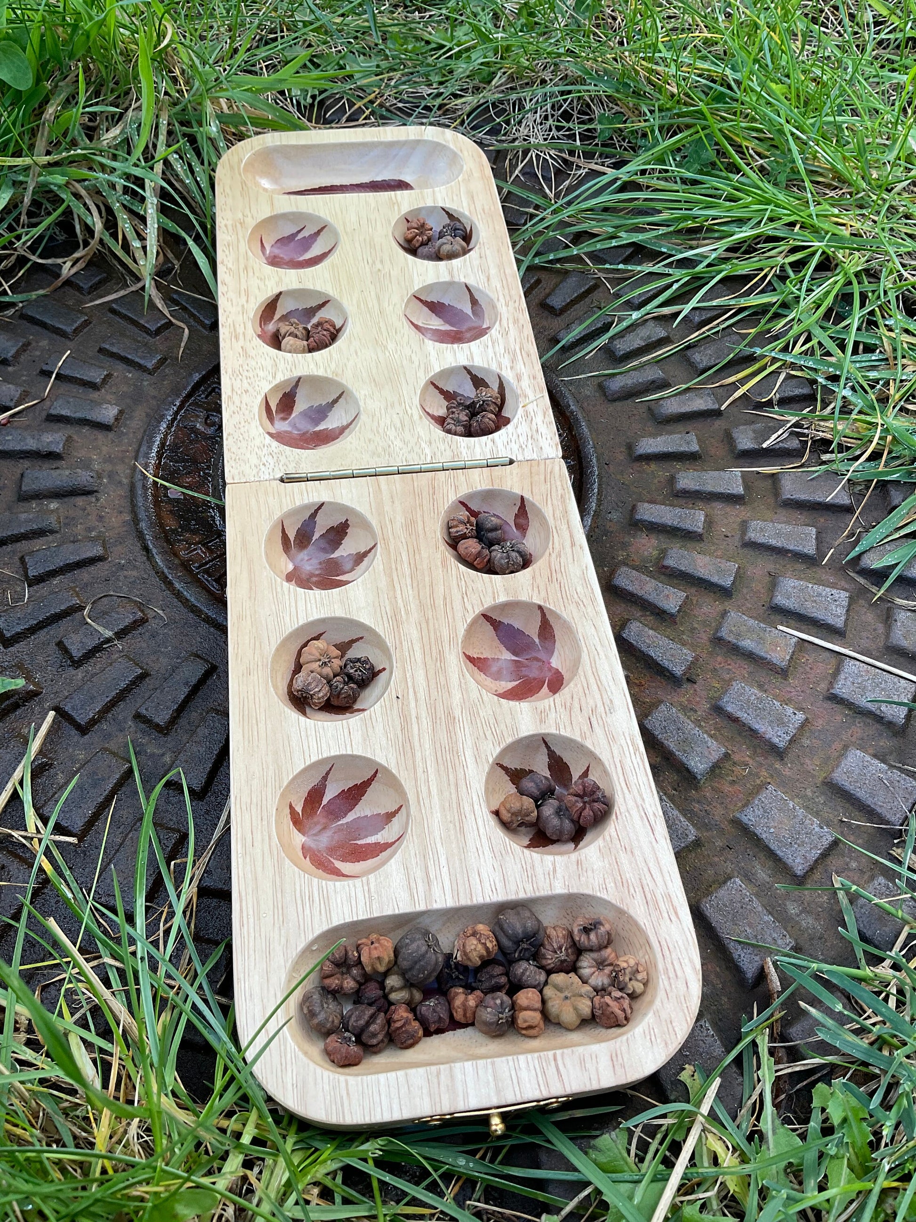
Input: In this image, is the shallow round pit located at 342,818 narrower than 0.05 m?
Options: No | Yes
Output: Yes
Input: distance camera the wooden mancala board located at 414,626
Options: 1.045 m | 0.478 m | 2.286 m | 0.219 m
Output: 0.478 m
Input: narrower than 0.016 m, the red maple leaf decoration located at 339,828?
Options: No | Yes
Output: No
Input: The wooden mancala board located at 414,626 — how wide is it in reality?
Options: 0.123 m | 0.063 m
Output: 0.123 m
Input: Say the depth of the shallow round pit located at 342,818.
Options: 0.207 m | 0.452 m
Output: 0.452 m
Input: The brass hinge, length end to end?
Options: 0.146 m | 0.082 m | 0.260 m
Output: 0.082 m
